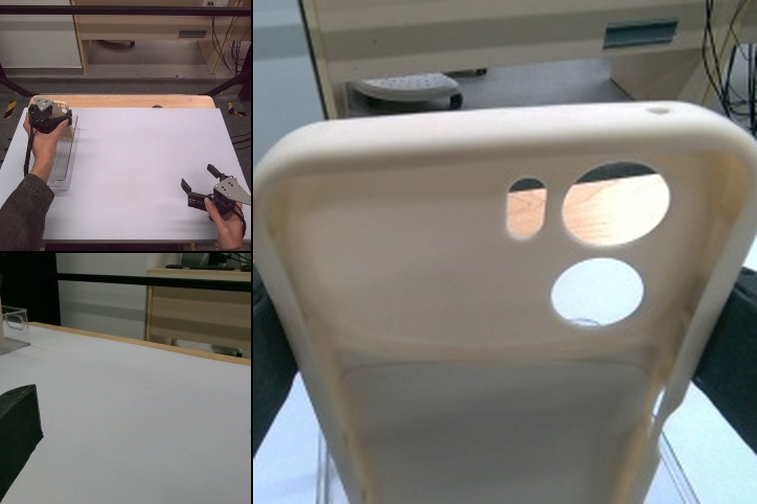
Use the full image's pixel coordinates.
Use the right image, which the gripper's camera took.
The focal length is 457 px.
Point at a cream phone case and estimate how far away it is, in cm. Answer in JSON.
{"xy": [501, 305], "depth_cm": 8.2}
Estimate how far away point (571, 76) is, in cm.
200.2
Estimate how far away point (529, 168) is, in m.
0.068
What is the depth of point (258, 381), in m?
0.076
